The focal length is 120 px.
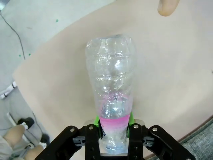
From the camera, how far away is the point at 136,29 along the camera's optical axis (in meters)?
0.149

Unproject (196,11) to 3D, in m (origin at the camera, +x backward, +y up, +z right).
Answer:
(-0.137, 0.118, 0.149)

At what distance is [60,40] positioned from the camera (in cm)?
15.2

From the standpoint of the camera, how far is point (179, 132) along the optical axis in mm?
193

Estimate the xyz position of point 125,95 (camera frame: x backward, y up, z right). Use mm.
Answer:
(-110, -13, 17)

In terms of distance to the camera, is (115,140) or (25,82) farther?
(25,82)

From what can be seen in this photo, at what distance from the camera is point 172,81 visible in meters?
0.167

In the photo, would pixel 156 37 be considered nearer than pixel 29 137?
Yes

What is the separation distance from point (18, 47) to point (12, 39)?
150mm

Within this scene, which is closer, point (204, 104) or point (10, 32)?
point (204, 104)

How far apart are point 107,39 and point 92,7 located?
1.001 metres

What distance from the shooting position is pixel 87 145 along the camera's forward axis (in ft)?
0.275

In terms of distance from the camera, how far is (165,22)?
0.145 m

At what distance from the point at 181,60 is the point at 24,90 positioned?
0.260 m

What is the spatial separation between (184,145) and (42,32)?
122.4 cm

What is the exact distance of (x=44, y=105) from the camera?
0.178 metres

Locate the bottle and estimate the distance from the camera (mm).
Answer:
[111, 83], 106 mm
